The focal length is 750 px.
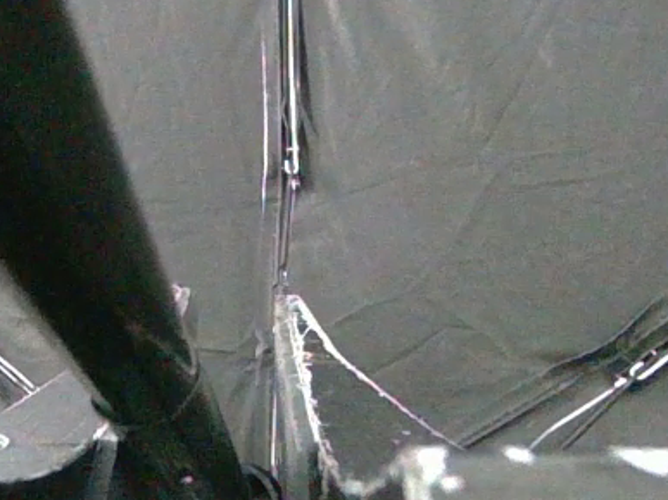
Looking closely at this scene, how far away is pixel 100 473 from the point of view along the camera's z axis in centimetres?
6.2

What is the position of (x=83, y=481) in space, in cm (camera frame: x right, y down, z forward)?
(-1.9, 1.8, 5.5)

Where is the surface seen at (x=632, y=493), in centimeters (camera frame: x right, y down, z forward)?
(1.3, 1.0, 3.3)

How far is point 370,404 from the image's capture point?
0.090 meters

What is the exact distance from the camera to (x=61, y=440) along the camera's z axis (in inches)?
2.91

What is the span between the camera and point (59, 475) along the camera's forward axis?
0.163 ft

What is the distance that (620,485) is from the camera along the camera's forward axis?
0.111 feet

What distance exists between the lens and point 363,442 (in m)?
0.077

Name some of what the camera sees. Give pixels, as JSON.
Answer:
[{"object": "shaft", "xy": [35, 147]}]

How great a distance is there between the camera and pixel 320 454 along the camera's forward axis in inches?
2.83

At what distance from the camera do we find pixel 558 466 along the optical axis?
3.4 centimetres
